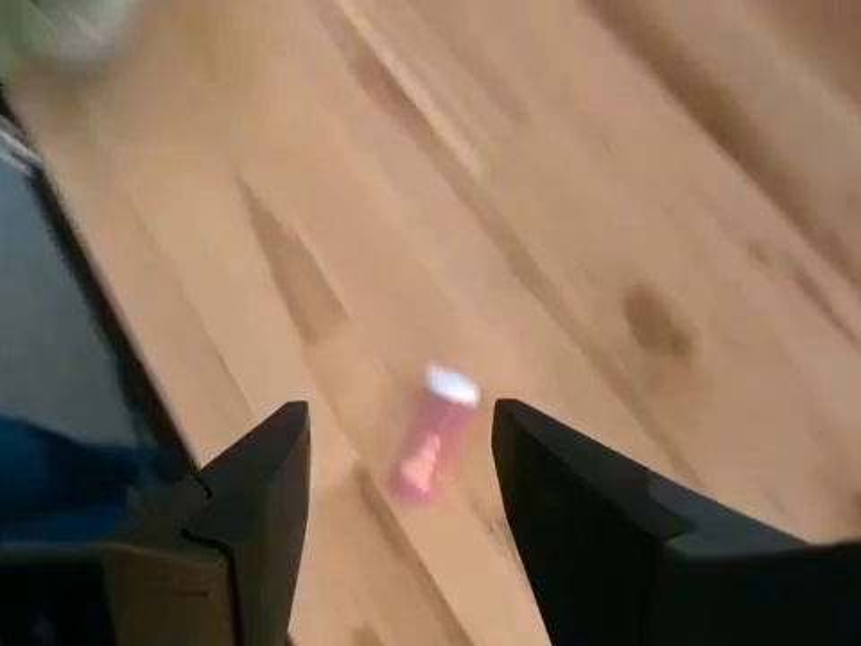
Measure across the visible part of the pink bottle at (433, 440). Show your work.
True size ≈ 7.1 cm
Opposite edges: (412, 503), (457, 372)
Size in the image = √((457 - 412)² + (503 - 372)²) = 139 px
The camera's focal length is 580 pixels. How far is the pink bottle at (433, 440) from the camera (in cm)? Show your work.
Distance = focal length × true size / size in the image = 580 × 7.1 / 139 = 29.6 cm
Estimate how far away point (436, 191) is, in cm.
29.8
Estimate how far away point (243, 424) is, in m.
0.341
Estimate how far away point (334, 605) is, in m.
0.312
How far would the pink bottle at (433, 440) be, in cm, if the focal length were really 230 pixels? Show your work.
Distance = focal length × true size / size in the image = 230 × 7.1 / 139 = 11.7 cm
